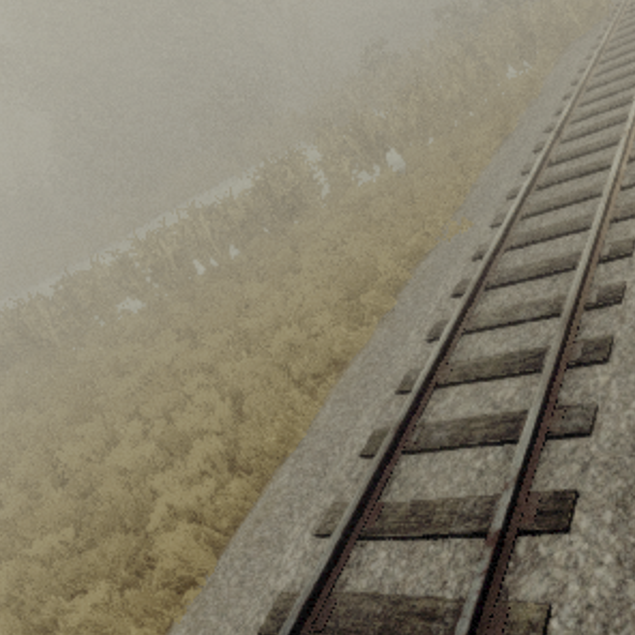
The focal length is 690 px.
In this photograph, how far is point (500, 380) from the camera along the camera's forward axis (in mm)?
7054

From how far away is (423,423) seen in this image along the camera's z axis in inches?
277

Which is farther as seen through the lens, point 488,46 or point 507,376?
point 488,46

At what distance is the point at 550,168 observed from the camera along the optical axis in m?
11.8

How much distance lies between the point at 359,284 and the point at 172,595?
6.35m

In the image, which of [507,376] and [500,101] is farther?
[500,101]

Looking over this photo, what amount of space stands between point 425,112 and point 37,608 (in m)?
15.8

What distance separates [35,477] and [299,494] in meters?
6.89

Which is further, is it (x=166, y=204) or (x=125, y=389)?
(x=166, y=204)

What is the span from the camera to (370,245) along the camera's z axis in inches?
553

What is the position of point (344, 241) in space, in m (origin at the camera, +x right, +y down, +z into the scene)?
(0.71, -1.77, 16.03)

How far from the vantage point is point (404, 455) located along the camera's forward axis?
684cm

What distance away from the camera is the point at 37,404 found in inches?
690

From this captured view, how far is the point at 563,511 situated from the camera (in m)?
5.03

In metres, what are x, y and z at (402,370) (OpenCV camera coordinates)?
(1.08, 0.65, 8.38)

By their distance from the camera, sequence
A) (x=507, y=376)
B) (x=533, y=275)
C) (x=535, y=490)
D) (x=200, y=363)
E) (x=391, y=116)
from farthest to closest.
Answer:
(x=391, y=116), (x=200, y=363), (x=533, y=275), (x=507, y=376), (x=535, y=490)

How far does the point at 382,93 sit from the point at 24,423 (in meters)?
19.8

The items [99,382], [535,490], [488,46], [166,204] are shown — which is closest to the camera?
[535,490]

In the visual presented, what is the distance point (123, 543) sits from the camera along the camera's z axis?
28.1 feet

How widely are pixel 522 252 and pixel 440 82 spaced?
589 inches
